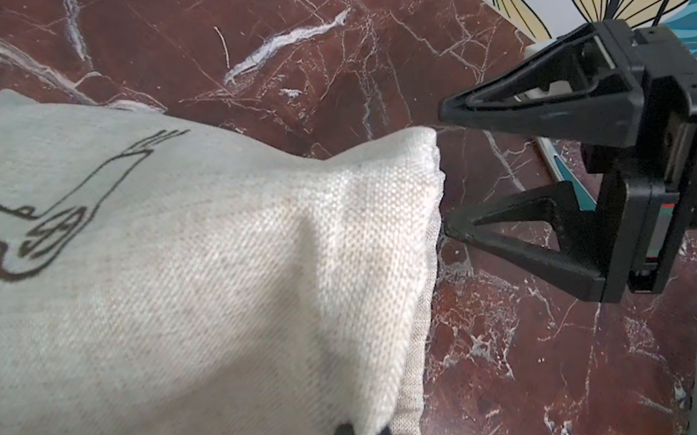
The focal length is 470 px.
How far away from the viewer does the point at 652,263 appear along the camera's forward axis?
0.672 ft

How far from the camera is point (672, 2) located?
41.5 centimetres

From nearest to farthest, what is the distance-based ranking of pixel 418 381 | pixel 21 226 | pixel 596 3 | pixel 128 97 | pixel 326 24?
pixel 418 381 < pixel 21 226 < pixel 128 97 < pixel 326 24 < pixel 596 3

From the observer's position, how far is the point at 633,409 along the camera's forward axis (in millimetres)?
319

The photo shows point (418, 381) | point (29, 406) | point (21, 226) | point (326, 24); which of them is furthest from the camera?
point (326, 24)

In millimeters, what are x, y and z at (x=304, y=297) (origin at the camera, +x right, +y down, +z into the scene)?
(-9, 15, 101)

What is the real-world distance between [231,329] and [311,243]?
1.04 inches

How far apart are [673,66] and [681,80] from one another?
1.0 centimetres

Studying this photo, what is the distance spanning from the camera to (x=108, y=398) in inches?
4.53

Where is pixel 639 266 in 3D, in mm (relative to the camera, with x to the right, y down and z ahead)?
(128, 19, 206)

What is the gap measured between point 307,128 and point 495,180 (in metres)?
0.147

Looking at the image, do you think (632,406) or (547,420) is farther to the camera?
(632,406)

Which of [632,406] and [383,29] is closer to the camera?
[632,406]

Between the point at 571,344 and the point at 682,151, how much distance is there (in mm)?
182

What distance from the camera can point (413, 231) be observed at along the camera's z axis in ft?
0.321

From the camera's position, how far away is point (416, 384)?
0.095 metres

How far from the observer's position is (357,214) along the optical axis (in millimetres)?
101

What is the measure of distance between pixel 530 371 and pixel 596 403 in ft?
0.165

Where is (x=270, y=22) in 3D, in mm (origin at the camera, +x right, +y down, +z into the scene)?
(-58, -139, 346)

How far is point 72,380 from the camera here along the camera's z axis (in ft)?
0.376

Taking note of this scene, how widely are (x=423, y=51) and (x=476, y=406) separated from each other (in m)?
0.255

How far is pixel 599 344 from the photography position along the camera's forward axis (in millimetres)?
330
